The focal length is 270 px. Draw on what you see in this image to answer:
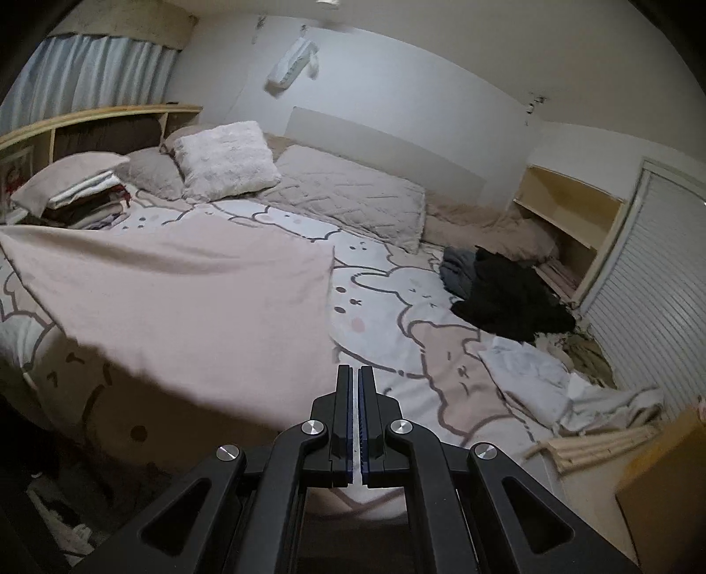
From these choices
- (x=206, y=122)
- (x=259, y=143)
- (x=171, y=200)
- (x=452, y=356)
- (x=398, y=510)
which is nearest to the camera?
(x=398, y=510)

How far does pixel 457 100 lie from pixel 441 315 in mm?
1255

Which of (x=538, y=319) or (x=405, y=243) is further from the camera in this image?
(x=405, y=243)

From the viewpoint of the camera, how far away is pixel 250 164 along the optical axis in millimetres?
863

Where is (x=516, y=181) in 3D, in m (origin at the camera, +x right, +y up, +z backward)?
(0.992, 0.748, -1.349)

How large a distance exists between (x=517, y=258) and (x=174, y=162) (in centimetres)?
156.8

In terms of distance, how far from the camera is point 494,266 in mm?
808

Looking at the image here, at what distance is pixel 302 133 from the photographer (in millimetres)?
1235

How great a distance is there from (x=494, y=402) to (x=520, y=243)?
1.03 m

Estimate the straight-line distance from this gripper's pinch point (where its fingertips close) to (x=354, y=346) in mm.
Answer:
354

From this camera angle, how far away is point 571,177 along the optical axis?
0.91m

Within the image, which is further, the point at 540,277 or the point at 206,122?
the point at 206,122

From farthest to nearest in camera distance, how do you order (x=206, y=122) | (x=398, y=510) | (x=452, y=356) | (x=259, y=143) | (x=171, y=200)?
(x=206, y=122) → (x=259, y=143) → (x=171, y=200) → (x=452, y=356) → (x=398, y=510)

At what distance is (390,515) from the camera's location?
0.24 metres

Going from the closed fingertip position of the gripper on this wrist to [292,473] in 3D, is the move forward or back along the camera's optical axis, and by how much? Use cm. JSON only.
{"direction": "back", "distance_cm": 7.0}

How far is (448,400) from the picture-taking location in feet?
1.41

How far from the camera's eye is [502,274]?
77.6 cm

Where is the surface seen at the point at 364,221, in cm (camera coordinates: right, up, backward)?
(3.2, 30.1, -98.4)

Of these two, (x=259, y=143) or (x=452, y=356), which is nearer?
(x=452, y=356)

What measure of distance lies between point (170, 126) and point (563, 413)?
2024 millimetres

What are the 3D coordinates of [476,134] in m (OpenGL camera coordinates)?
(0.679, 0.950, -1.210)

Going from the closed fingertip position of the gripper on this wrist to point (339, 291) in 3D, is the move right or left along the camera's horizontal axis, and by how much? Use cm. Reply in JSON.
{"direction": "left", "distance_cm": 3.9}

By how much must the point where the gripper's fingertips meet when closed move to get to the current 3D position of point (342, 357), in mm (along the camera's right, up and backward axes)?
(-24, -55, -322)

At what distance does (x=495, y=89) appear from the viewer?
103.0 centimetres

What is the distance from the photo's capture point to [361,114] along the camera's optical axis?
118.4cm

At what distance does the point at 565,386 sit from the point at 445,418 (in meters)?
0.40

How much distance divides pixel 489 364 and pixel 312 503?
0.47m
